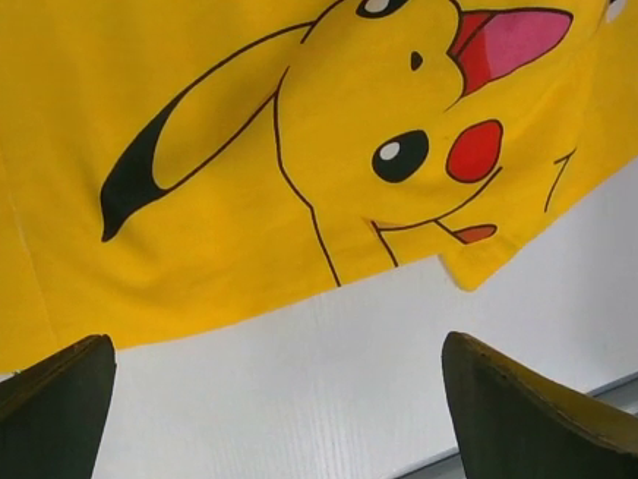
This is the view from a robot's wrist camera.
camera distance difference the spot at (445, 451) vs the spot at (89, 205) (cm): 15
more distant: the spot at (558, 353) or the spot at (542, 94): spot at (558, 353)
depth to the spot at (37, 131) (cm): 22
